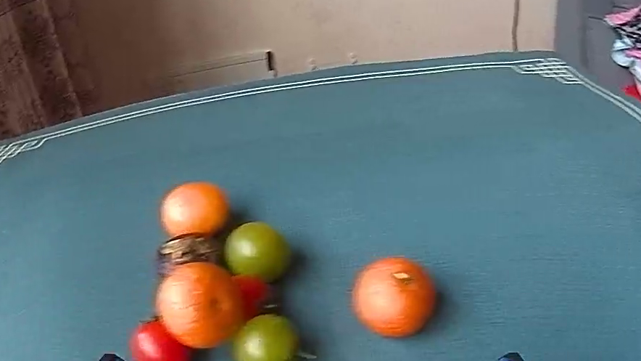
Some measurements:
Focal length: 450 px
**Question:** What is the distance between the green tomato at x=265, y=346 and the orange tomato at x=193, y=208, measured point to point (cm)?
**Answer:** 10.8

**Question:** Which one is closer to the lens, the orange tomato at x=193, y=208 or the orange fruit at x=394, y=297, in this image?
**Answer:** orange fruit

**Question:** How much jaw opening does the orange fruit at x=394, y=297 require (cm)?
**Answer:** 4.0

